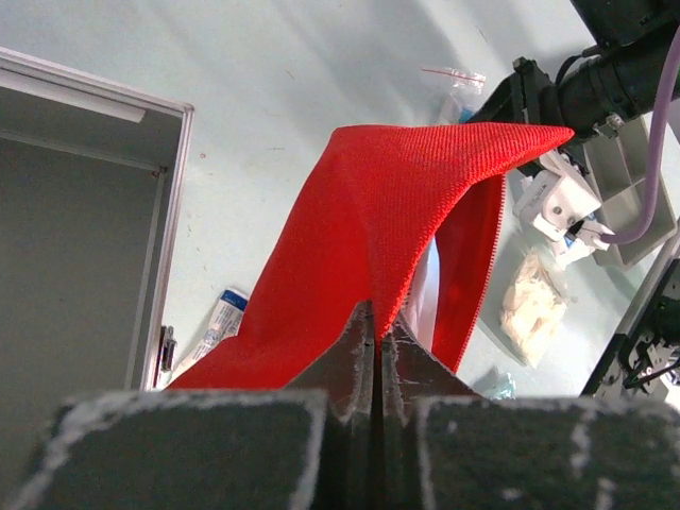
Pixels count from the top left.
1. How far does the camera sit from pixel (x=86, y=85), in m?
0.227
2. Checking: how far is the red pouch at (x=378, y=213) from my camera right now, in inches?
5.2
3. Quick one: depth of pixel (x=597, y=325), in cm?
53.3
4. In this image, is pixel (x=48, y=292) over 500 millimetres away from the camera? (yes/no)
no
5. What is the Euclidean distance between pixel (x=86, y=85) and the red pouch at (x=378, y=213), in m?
0.175
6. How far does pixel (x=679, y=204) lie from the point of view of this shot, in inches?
24.9
